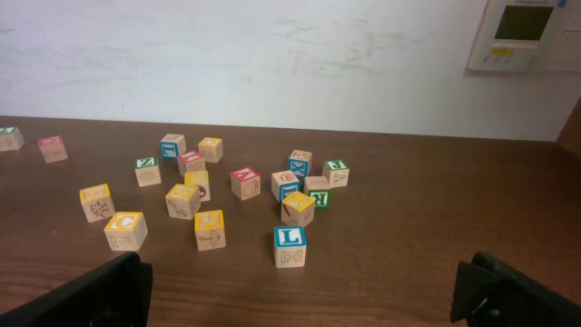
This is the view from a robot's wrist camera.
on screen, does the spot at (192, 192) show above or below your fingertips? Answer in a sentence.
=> In the camera image, the spot at (192, 192) is above the fingertips.
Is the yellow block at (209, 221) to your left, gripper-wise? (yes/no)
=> Yes
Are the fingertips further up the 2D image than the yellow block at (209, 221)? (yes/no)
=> No.
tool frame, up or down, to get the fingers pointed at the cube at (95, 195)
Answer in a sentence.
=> Move the gripper down.
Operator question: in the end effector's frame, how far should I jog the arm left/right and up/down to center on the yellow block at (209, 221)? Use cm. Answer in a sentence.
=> Shift 8.8 cm left and 12.2 cm down.
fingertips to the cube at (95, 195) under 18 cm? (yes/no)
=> No
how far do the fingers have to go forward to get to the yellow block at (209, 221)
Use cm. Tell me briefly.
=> 19.6 cm ahead.
